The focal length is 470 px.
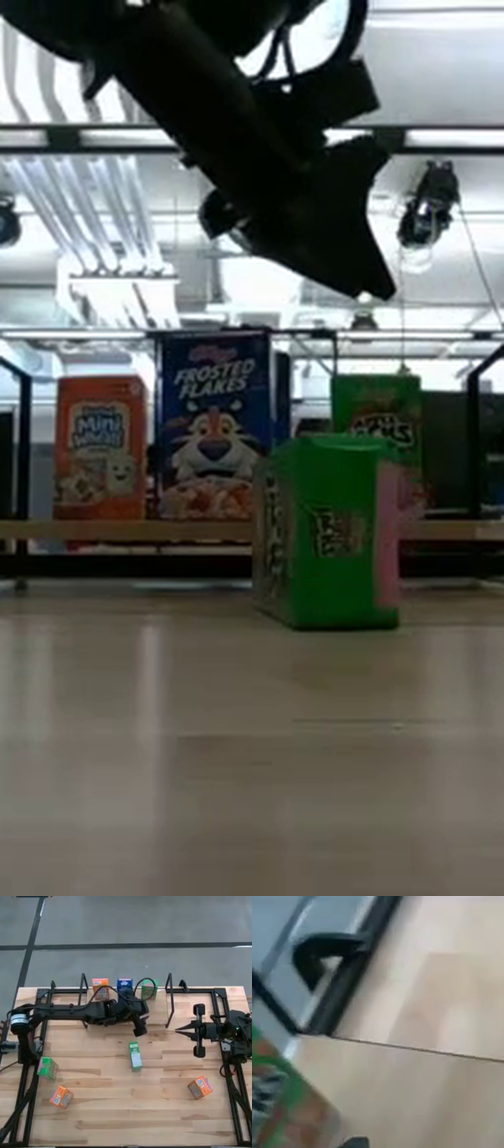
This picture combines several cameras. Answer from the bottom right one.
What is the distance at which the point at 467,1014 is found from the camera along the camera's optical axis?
14.55 inches

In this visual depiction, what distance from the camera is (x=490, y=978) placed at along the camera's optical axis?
38.4cm

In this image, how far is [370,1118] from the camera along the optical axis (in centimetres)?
29.1

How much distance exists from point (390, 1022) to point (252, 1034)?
180mm

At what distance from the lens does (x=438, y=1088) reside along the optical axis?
0.29 meters

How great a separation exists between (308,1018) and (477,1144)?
204 millimetres

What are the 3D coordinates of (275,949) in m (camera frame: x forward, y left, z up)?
(2.018, 0.418, 0.291)

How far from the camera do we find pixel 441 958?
0.42 meters

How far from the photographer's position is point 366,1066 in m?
0.32

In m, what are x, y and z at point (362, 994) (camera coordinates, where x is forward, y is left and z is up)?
(0.425, 0.013, 0.023)

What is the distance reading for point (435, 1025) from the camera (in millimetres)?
375

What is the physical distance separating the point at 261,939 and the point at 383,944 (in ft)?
5.71

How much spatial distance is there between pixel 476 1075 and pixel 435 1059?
0.03m

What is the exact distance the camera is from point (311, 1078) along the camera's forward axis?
329 mm

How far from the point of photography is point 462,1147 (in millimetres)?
257

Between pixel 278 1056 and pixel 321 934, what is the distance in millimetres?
215

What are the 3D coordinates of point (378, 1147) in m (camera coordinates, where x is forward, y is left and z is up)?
(0.277, 0.000, -0.076)
